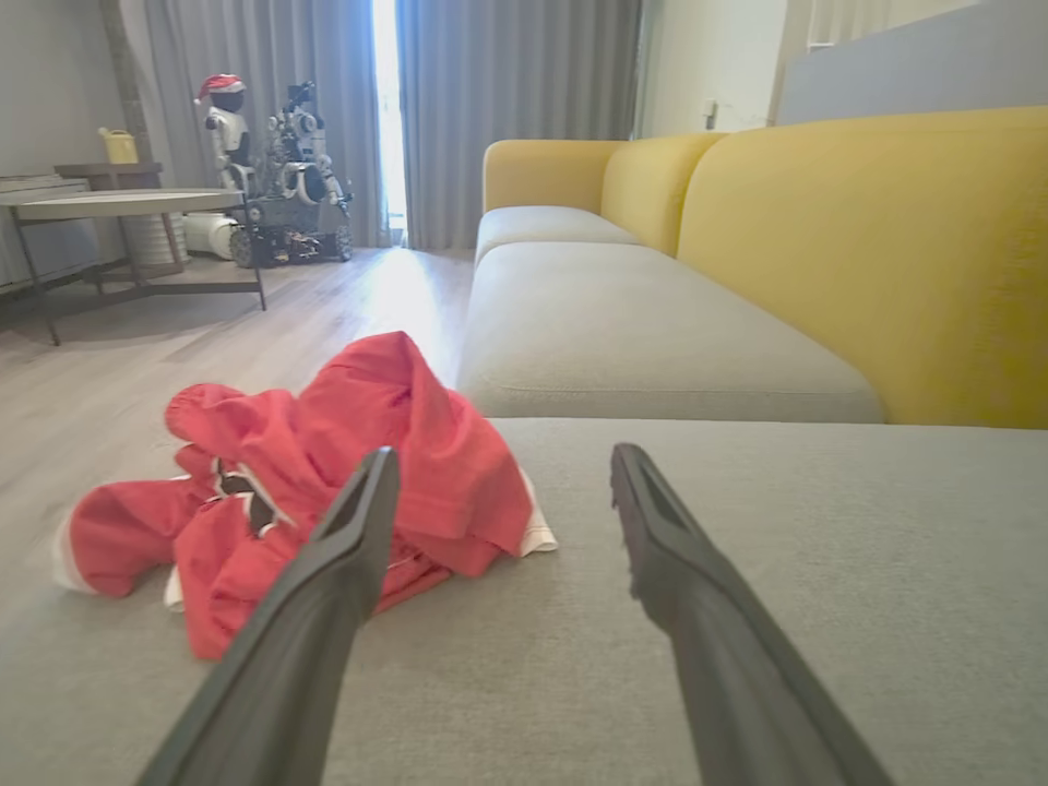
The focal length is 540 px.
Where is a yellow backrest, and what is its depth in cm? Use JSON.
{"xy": [964, 241], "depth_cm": 61.3}
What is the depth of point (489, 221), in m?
2.380
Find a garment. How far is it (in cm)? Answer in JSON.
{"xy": [222, 520], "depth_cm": 27.7}
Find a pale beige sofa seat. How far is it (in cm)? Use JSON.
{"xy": [610, 336], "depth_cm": 76.0}
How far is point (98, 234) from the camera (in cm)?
230.2
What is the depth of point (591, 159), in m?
2.691
